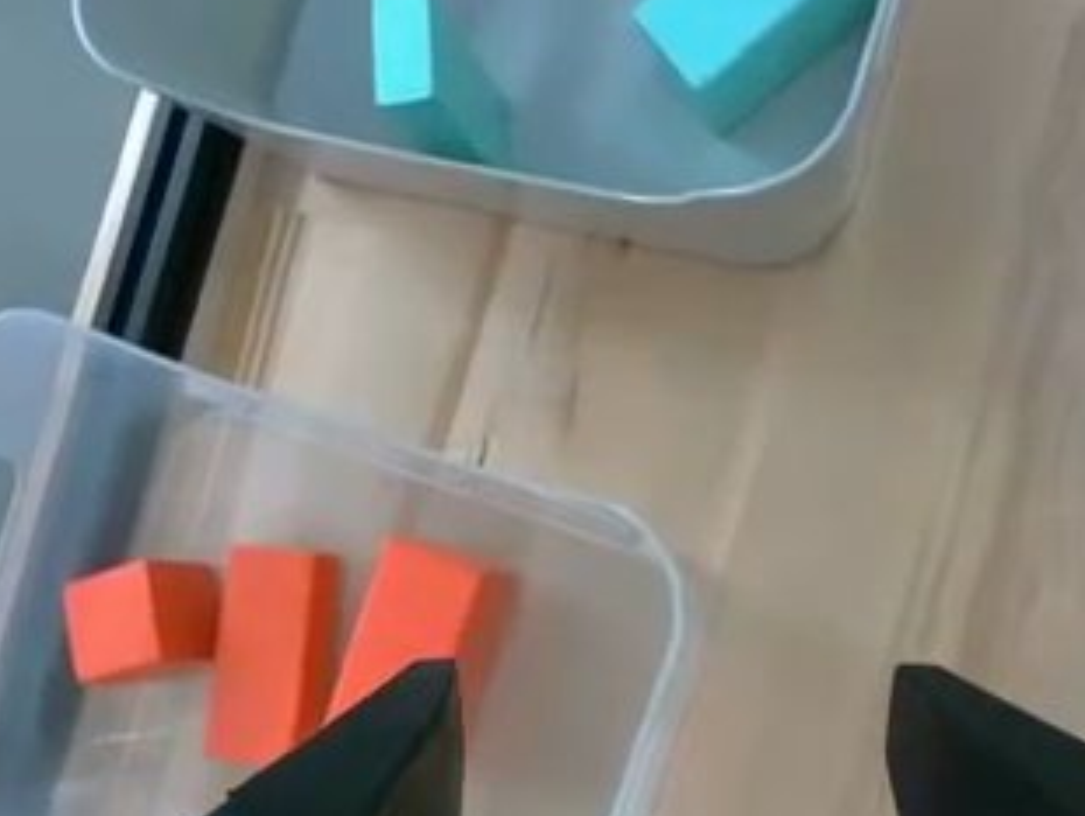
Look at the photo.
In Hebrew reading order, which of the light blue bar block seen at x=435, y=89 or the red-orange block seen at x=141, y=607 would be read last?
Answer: The red-orange block.
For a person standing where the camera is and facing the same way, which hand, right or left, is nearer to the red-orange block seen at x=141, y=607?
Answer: Left.
